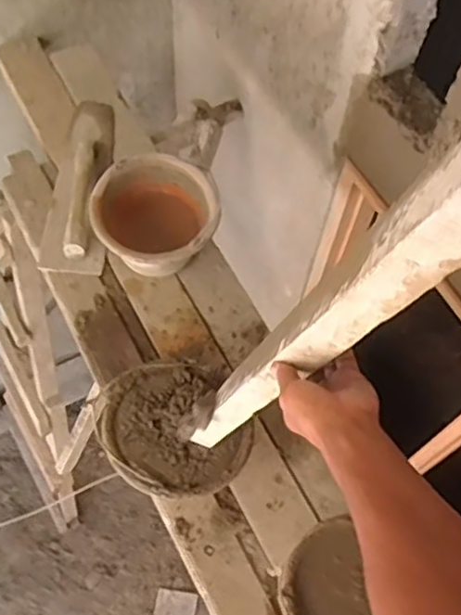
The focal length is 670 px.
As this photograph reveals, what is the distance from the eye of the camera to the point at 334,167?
59.61 inches

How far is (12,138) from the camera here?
6.982ft

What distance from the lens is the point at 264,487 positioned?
1.270 meters

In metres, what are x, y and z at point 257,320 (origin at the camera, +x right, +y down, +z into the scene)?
(0.058, 0.029, 1.445)

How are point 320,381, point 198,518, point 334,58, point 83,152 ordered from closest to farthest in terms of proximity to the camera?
point 320,381, point 198,518, point 334,58, point 83,152

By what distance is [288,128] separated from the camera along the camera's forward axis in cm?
167.1

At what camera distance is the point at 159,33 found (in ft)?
6.757

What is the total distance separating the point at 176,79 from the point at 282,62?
752 millimetres

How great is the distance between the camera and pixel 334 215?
161.6 centimetres

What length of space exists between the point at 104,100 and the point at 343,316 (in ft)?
4.701

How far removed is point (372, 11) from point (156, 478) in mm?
878

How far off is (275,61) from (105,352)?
0.793m

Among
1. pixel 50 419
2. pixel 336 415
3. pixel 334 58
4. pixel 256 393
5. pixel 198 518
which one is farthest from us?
pixel 50 419

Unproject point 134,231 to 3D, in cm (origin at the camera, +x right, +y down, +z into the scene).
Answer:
(-20.3, -15.9, 141.9)

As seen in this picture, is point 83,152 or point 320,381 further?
point 83,152

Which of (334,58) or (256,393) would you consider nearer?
(256,393)

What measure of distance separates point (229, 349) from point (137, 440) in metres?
0.345

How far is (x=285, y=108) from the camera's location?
64.64 inches

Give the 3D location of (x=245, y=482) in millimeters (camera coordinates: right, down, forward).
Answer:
(29, 337, 1272)

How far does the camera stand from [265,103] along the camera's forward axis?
1716mm

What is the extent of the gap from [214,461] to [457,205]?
2.809 feet

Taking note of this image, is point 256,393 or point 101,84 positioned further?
point 101,84

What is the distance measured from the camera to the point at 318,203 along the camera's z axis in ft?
5.565
